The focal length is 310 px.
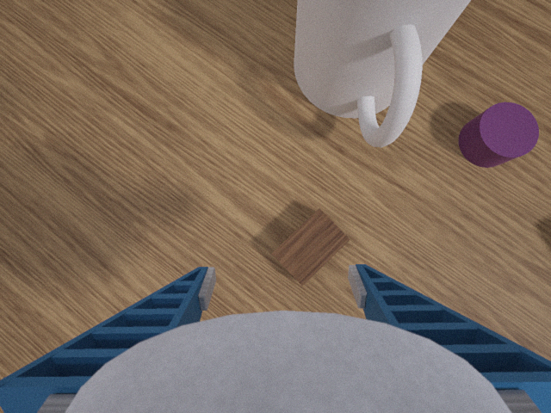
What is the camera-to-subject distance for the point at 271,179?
20.2 centimetres

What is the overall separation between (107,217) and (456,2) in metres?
0.21

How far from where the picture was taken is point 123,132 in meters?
0.21

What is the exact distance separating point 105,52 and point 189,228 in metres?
0.14

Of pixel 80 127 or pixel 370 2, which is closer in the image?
pixel 370 2

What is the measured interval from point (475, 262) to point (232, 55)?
211 mm

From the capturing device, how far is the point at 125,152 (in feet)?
0.68

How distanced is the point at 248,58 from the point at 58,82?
0.13m

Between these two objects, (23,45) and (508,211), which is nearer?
(508,211)

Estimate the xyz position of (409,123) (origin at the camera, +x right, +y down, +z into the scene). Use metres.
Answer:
(0.090, -0.056, 0.205)

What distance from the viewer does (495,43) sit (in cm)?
21.1

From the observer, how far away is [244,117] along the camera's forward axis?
20.8 centimetres

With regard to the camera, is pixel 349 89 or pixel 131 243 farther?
pixel 131 243

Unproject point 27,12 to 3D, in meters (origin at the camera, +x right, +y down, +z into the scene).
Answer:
(-0.181, -0.142, 0.224)

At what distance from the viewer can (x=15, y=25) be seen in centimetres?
22.3

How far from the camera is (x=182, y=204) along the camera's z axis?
201mm

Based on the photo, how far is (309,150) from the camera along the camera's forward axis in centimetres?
20.4
